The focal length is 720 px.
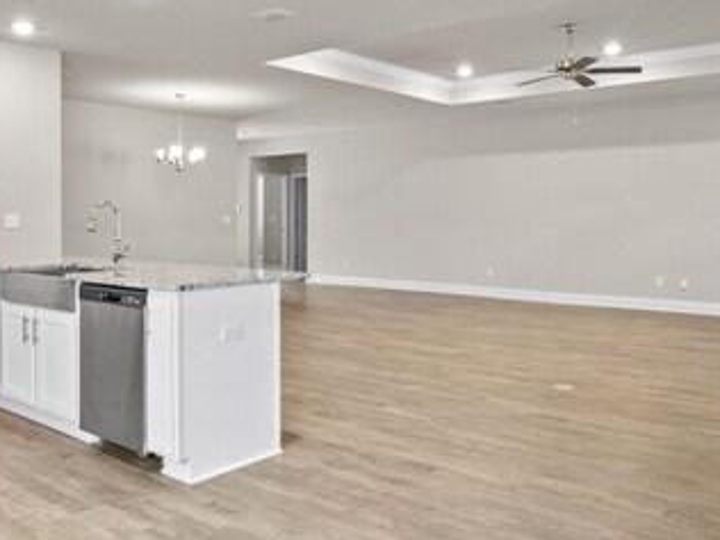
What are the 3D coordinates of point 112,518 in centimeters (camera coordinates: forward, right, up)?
(292, -98, -98)

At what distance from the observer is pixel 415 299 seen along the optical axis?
10.4m

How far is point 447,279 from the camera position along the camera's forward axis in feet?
36.9

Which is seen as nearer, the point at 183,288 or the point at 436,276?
the point at 183,288

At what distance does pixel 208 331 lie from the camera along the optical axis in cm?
333

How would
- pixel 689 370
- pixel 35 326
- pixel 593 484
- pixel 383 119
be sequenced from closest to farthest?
1. pixel 593 484
2. pixel 35 326
3. pixel 689 370
4. pixel 383 119

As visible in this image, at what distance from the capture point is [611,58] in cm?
798

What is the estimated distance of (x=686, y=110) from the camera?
892 centimetres

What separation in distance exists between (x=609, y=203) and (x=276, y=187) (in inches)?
272

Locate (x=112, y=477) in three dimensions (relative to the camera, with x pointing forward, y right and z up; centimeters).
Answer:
(337, -114, -94)

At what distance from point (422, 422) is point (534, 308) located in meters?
5.53

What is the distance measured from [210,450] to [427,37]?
16.0 ft

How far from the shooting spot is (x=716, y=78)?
7.68m

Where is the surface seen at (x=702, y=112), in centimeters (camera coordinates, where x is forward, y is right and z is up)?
(881, 419, 194)

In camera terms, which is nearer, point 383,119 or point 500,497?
point 500,497

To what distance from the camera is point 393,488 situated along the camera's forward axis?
327 cm

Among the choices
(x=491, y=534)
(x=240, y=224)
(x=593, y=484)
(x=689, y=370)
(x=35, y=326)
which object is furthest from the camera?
(x=240, y=224)

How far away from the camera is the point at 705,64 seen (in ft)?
24.7

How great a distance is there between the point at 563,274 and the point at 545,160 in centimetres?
161

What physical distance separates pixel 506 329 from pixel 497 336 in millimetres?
474

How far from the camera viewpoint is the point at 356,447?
12.5 ft

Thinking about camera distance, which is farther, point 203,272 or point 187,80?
point 187,80

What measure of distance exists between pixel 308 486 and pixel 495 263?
308 inches
